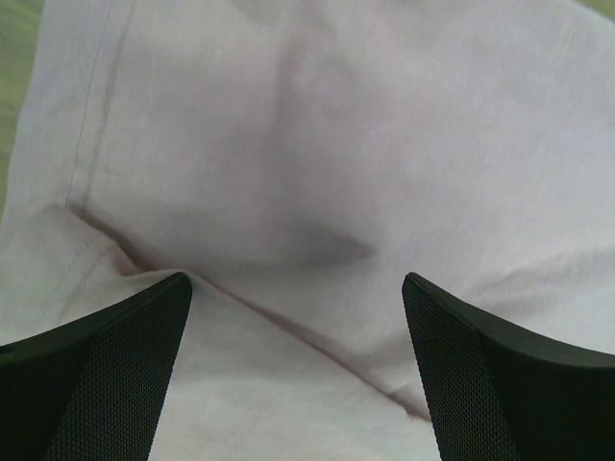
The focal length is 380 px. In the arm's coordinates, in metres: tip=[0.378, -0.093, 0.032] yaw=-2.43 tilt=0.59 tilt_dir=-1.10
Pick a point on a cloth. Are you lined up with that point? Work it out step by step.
Cloth: at (291, 153)
Going straight down, the gripper lands at: (289, 267)
Error right in the image ≈ 0.002 m
Error up in the image ≈ 0.048 m
Image right, in the arm's axes = (cos(yaw), sin(yaw)) = (cos(-2.43), sin(-2.43)) = (-0.757, -0.653)
Image up, in the arm's axes = (-sin(yaw), cos(yaw)) = (0.653, -0.757)
Move = error right · image right + error up · image up = 0.002 · (-0.757, -0.653) + 0.048 · (0.653, -0.757) = (0.030, -0.038) m
Goal = tip + move = (0.378, -0.093) + (0.030, -0.038) = (0.408, -0.131) m
Distance to move = √(0.030² + (-0.038)²) = 0.048 m
Lined up (within 0.02 m)? 0.048 ≥ 0.02, so no
